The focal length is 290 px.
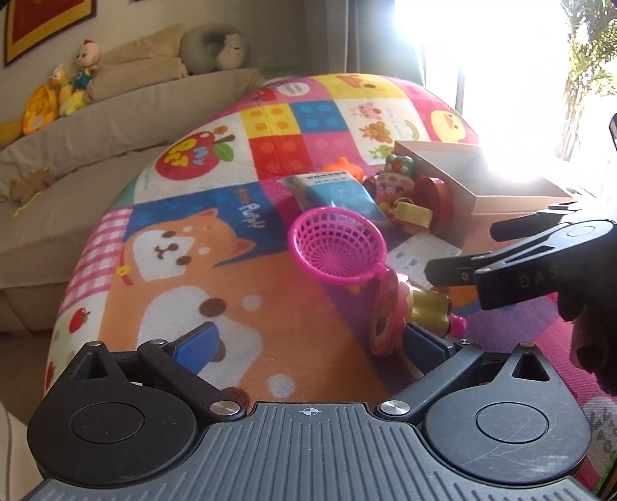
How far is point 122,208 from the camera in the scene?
0.364 m

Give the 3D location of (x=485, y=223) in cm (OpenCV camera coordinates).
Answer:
(17.8, -3.1, 25.2)

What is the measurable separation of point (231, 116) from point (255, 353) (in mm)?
464

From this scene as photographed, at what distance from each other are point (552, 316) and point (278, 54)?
1450 millimetres

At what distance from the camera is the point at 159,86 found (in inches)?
36.49

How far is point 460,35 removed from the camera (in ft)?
6.293

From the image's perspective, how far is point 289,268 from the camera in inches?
10.29

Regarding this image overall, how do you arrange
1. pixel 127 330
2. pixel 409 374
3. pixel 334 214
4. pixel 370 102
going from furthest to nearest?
pixel 370 102 > pixel 334 214 > pixel 127 330 > pixel 409 374

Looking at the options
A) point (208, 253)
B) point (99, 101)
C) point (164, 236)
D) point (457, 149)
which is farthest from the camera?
point (99, 101)

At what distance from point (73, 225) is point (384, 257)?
752 millimetres

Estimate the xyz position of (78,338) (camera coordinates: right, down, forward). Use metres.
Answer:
(-0.202, 0.073, 0.183)

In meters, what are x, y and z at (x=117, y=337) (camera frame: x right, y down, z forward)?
(-0.154, 0.067, 0.187)

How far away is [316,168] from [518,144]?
2.320 m

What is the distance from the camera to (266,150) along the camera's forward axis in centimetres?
46.1

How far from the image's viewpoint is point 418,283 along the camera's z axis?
214mm

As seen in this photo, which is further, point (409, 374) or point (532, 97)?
point (532, 97)

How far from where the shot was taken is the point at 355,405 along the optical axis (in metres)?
0.063

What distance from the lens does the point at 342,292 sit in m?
0.234

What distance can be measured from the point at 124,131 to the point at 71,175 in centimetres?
30.8

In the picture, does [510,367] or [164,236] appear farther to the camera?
[164,236]

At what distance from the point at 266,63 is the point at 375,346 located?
1.414 metres

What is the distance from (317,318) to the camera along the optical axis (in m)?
0.212

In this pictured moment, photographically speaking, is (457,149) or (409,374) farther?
(457,149)
